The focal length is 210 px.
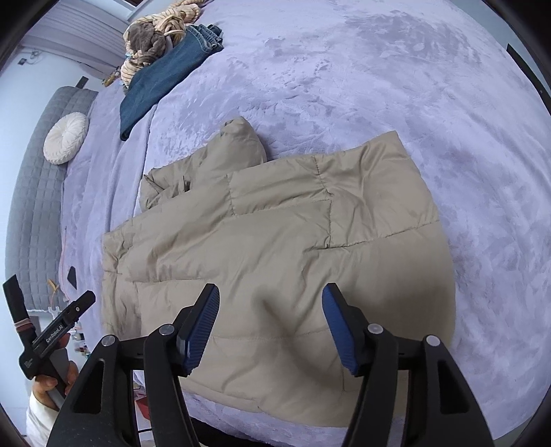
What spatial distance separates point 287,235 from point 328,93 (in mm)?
214

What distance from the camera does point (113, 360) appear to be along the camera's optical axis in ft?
0.16

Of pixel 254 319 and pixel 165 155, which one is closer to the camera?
pixel 254 319

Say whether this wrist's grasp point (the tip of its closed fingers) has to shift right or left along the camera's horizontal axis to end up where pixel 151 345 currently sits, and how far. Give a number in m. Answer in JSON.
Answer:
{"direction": "left", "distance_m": 0.044}

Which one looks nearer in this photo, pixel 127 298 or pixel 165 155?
pixel 127 298

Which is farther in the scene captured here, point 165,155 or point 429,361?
point 165,155

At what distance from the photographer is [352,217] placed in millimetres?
166

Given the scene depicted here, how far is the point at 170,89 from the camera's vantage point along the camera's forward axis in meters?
0.44

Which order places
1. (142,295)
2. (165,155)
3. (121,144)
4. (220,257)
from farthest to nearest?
1. (121,144)
2. (165,155)
3. (142,295)
4. (220,257)

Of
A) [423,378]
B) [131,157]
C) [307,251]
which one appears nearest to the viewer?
[423,378]

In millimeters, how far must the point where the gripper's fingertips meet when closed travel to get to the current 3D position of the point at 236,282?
55

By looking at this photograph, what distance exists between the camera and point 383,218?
153 mm

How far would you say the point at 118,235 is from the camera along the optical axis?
1.130 ft

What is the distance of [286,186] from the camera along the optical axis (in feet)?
0.63

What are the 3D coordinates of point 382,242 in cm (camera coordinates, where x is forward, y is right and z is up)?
(14.5, 8.6, -0.6)

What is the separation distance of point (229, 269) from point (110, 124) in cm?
89.3

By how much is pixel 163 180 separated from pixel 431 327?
1.259 feet

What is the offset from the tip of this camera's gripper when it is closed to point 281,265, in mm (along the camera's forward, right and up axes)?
(37, 8, 12)

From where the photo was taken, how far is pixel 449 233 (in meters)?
0.15

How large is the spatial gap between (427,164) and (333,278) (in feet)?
0.55

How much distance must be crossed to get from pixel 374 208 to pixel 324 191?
0.164ft

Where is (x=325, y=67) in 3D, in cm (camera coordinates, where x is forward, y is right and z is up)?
(23.7, 8.4, 25.2)

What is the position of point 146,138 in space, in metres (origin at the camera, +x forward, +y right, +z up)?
(0.445, -0.322, 0.255)

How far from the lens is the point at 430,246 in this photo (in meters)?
0.13

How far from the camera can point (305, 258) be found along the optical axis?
16.1 cm

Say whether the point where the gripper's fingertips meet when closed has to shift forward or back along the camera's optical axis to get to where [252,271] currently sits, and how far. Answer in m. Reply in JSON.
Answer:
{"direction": "forward", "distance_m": 0.044}

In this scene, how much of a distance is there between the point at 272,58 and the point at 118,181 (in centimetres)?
49.6
